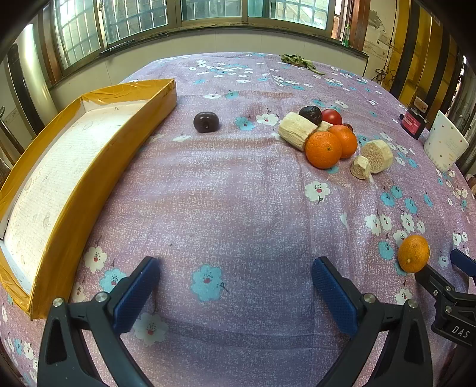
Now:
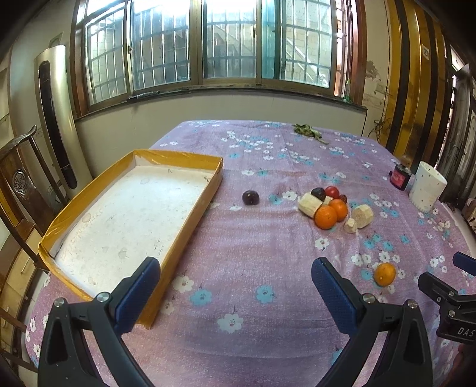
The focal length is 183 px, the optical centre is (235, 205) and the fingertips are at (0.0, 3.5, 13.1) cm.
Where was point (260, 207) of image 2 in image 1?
[219, 134]
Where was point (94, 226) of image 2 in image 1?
[31, 192]
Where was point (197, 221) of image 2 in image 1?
[123, 160]
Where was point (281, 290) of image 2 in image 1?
[238, 278]
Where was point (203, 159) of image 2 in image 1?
[153, 84]
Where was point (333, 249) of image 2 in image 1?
[338, 203]
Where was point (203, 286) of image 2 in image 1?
[115, 263]
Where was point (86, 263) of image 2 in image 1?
[20, 239]
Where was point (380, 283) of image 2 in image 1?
[407, 267]
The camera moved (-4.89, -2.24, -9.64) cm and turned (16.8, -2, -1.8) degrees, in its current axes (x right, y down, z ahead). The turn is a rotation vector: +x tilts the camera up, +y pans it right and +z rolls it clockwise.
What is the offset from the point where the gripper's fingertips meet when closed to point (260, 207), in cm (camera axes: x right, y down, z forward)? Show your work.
Match in image 1: (219, 134)
Lens distortion: small
Corrected for the turn = (219, 134) rotated by (-16.8, 2, 1.8) degrees = (228, 191)
Parallax in x = 228 - 260 = -32 px
Pixels from centre = 228 - 235 = -7 px
Depth = (focal length × move right - pixels from centre × move ahead) / parallax = (183 × (-4.89) - (-7) × (-9.64)) / (-32) = (-894.87 - 67.48) / (-32) = -962.35 / (-32) = 30.1 cm
Right of the camera = (x - centre x) × depth / focal length = (260 - 235) × 30.1 / 183 = 4.1 cm
Down from the camera = (y - centre y) × depth / focal length = (207 - 205) × 30.1 / 183 = 0.3 cm
Offset = (right, down, depth) - fingertips = (4.1, 0.3, 30.1) - (0.0, 3.5, 13.1) = (4.1, -3.2, 17.0) cm
Between the fingers? no
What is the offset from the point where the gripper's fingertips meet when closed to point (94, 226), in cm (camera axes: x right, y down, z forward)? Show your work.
Match in image 1: (31, 192)
Lens distortion: too large to triangulate
Depth ≈ 24.2 cm
Right of the camera ≈ -24.0 cm
Down from the camera ≈ 3.6 cm
Offset = (right, down, depth) - fingertips = (-24.0, 3.6, 24.2) - (0.0, 3.5, 13.1) = (-24.0, 0.1, 11.1) cm
Between the fingers? no
